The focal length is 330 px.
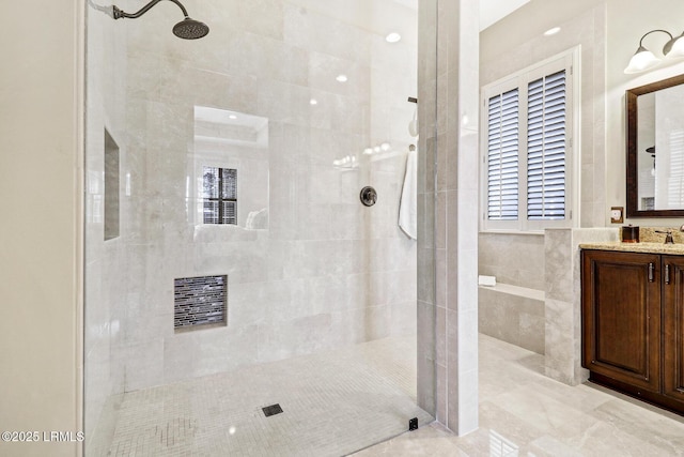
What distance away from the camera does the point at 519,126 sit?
3.19m

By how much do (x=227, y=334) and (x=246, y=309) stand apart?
0.18m

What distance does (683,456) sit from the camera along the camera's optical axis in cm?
150

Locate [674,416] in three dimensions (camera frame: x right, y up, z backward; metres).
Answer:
(1.81, -1.03, -1.80)

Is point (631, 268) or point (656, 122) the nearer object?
point (631, 268)

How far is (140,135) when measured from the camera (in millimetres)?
1819

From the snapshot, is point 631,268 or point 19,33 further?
point 631,268

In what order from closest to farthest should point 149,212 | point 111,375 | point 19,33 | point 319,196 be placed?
point 19,33
point 111,375
point 149,212
point 319,196

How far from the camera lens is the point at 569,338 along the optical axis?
2.21 m

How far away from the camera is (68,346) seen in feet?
3.03

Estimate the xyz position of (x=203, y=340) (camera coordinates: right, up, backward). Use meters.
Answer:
(-0.83, -0.67, -1.98)

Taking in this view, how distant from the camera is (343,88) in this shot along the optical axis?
237 cm

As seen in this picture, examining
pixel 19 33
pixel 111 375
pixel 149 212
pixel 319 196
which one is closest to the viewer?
pixel 19 33

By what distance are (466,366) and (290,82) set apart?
2.01 meters

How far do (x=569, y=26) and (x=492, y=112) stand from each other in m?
0.90

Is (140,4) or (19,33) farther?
(140,4)

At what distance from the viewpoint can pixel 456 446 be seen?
5.16 feet

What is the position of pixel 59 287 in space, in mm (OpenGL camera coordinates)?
(-785, -163, -918)

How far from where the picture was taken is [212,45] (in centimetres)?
201

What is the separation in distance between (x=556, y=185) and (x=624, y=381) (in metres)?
1.60

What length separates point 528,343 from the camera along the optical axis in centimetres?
276

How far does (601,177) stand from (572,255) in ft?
3.02

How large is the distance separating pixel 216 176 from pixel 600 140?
2.93m
